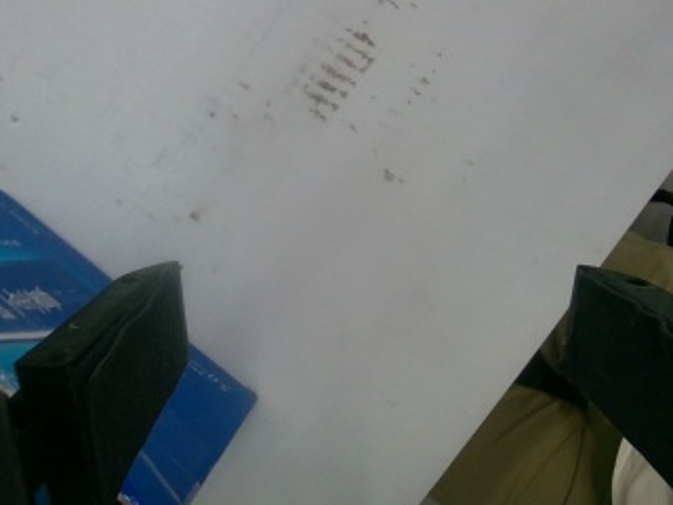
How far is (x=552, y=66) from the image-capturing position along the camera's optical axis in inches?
13.25

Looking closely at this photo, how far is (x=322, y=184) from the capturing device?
33.4 centimetres

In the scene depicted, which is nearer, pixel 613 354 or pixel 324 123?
pixel 613 354

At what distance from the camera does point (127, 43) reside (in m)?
0.336

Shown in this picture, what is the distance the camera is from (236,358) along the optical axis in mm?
329

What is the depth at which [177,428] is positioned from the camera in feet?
0.736

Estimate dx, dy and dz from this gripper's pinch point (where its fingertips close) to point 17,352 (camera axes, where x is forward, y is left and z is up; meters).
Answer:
(0.071, 0.139, -0.034)

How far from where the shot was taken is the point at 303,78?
0.335 meters

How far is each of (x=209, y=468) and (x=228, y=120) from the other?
0.766 ft

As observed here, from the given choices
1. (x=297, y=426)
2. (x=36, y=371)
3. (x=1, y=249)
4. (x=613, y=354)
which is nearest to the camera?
(x=36, y=371)

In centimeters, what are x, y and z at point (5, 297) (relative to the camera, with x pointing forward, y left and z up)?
(21.2, 15.7, -2.1)

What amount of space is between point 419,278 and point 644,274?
269mm

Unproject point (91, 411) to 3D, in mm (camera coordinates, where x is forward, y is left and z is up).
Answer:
(63, 34, -22)

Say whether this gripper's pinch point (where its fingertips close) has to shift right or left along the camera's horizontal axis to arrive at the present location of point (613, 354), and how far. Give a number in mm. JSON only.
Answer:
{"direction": "right", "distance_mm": 42}

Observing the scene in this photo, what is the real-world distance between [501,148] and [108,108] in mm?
292

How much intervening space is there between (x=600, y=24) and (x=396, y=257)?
229mm

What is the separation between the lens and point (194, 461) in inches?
8.22

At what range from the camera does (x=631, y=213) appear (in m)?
0.335

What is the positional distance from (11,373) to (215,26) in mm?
273

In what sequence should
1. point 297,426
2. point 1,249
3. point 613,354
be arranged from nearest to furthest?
point 613,354 → point 1,249 → point 297,426

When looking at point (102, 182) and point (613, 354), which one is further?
point (102, 182)

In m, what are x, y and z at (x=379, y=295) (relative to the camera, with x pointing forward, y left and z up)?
(0.332, -0.031, -0.031)

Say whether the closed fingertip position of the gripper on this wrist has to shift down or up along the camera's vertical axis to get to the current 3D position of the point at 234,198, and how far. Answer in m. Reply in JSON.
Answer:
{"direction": "up", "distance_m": 0.047}

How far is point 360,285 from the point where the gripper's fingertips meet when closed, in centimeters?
21.9

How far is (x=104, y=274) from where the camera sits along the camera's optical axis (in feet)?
1.078

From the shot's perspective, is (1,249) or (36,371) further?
(1,249)

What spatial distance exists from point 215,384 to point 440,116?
0.246 meters
